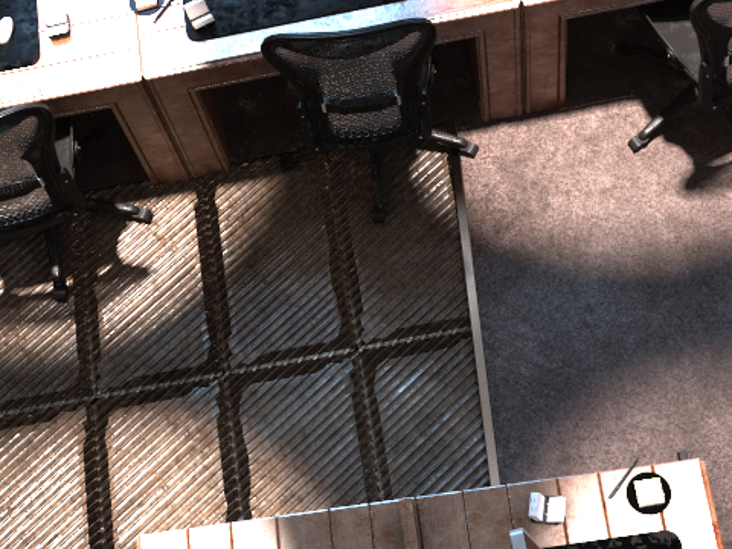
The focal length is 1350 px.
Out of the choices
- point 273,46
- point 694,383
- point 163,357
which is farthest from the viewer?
point 163,357

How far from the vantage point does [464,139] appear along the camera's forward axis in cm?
536

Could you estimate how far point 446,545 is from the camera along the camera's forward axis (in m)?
4.01

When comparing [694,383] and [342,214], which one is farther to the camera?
[342,214]

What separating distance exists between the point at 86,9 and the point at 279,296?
4.24ft

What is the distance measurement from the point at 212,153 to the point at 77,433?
4.00 ft

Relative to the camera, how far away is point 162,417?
5.10 m

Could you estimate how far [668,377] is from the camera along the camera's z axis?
491 cm

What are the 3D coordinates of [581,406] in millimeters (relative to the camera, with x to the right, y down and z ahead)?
(786, 481, 4910)

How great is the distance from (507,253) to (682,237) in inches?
26.2

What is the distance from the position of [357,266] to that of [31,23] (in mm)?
1516

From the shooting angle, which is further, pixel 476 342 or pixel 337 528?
pixel 476 342

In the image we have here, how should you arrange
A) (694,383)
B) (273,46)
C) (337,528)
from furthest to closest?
(694,383) > (273,46) > (337,528)

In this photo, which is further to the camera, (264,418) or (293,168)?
(293,168)

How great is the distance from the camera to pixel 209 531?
4.12m

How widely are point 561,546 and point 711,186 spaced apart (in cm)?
185

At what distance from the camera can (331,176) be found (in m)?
5.46

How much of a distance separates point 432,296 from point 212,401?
93 cm

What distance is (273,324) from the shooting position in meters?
5.21

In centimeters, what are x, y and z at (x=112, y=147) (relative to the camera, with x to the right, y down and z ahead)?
(-105, -53, 562)

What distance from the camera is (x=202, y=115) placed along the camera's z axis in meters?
5.12

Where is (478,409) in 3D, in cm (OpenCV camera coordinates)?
(41, 50, 496)

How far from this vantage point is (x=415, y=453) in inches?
194
